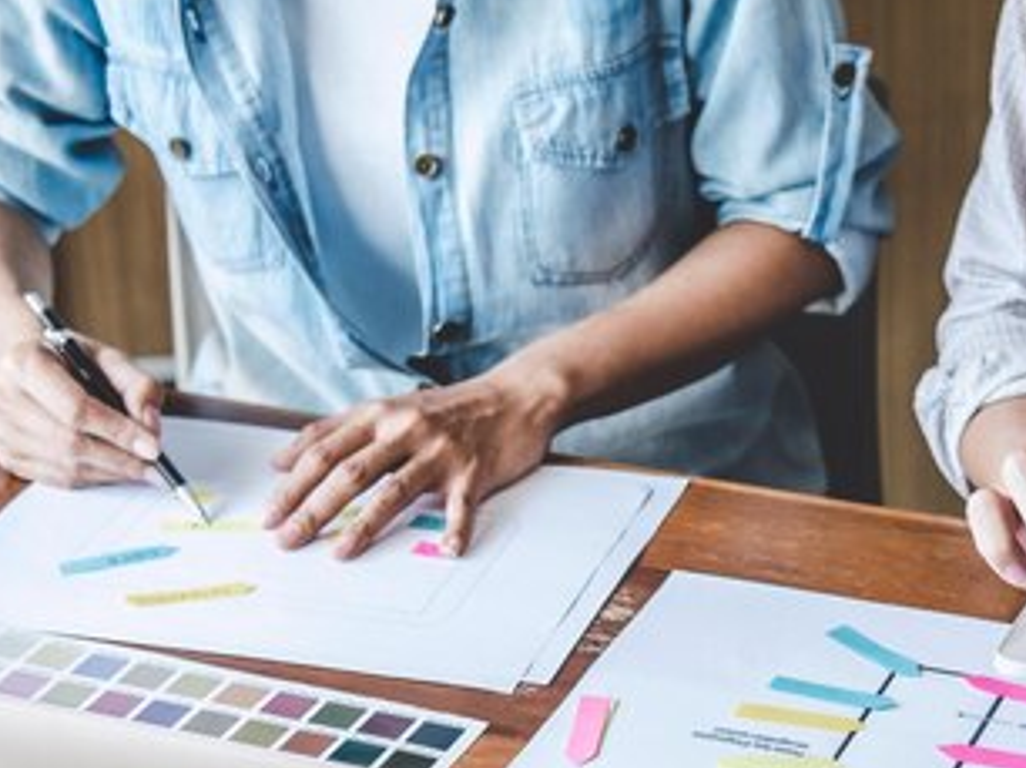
**Less than 3 feet between the lens and pixel [31, 534]? True or false?**
False.

**What's the camera's distance to the pen at [105, 394] in feet? No need to be exact.**
About 6 feet.

**How far into the scene is the white paper document at [890, 749], counting from the camera in feet? No need to be exact.**
About 5 feet.

**Given pixel [564, 202] and pixel [923, 622], return the one closer to the camera.**
Pixel [923, 622].

**How far is pixel [333, 82] from where the picture was taken in feet? No need to be exact.**
About 6 feet.

